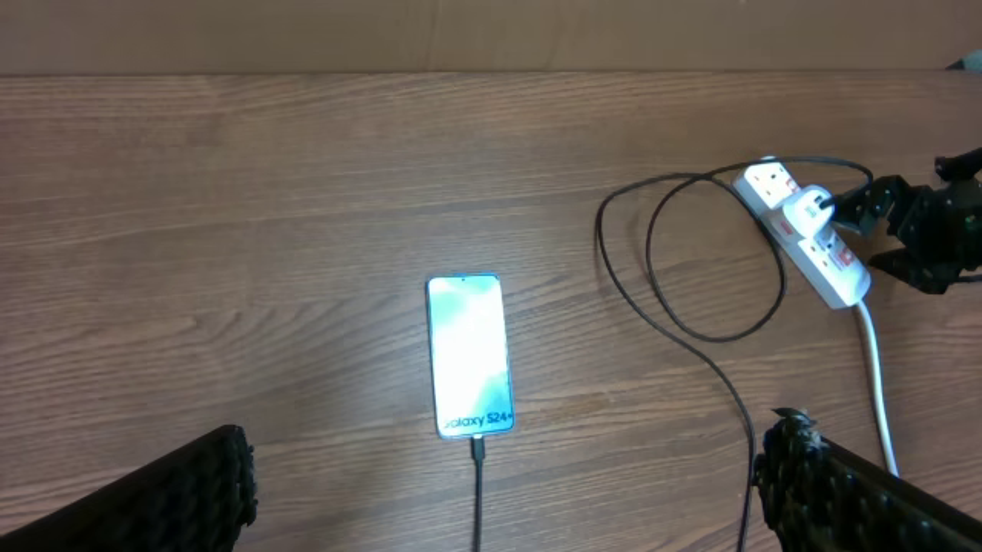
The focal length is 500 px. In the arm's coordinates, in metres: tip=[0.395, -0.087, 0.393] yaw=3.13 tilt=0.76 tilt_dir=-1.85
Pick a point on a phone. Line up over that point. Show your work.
Phone: pixel (465, 304)
Spot straight below the gripper: (386, 423)
Gap right in the picture ≈ 0.071 m
Gap up in the picture ≈ 0.117 m
Picture right, in the arm's axes = (cos(yaw), sin(yaw)) = (cos(3.13), sin(3.13)) = (-1.000, 0.012)
Picture up, in the arm's axes = (-sin(yaw), cos(yaw)) = (-0.012, -1.000)
Move = gap right × picture right + gap up × picture up = 0.071 × (-1.000, 0.012) + 0.117 × (-0.012, -1.000) = (-0.072, -0.116) m
Target = tip + move = (0.395, -0.087) + (-0.072, -0.116) = (0.323, -0.203) m
Distance to move = √((-0.072)² + (-0.116)²) = 0.137 m
Lined up to begin with (within 0.02 m)? 0.137 ≥ 0.02, so no
